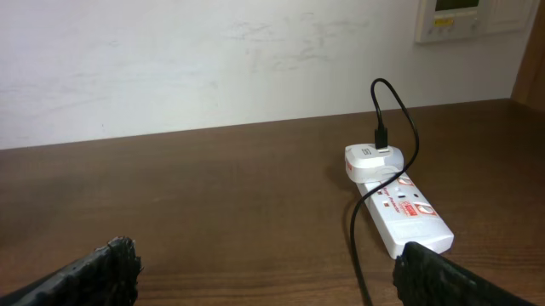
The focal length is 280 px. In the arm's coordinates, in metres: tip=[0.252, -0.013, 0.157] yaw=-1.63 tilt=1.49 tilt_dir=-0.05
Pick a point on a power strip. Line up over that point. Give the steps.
Power strip: at (407, 220)
Spot straight below the gripper: below the picture
Error right in the picture ≈ 0.130 m
Error up in the picture ≈ 0.155 m
Picture right, in the arm's axes = (cos(yaw), sin(yaw)) = (cos(-1.63), sin(-1.63)) = (-0.059, -0.998)
Picture up, in the arm's axes = (-sin(yaw), cos(yaw)) = (0.998, -0.059)
Move = error right × picture right + error up × picture up = 0.130 × (-0.059, -0.998) + 0.155 × (0.998, -0.059) = (0.147, -0.139) m
Target = tip + move = (0.252, -0.013) + (0.147, -0.139) = (0.399, -0.152) m
Distance to move = √(0.147² + (-0.139)²) = 0.202 m
Lined up to begin with (within 0.02 m)? 0.202 ≥ 0.02, so no
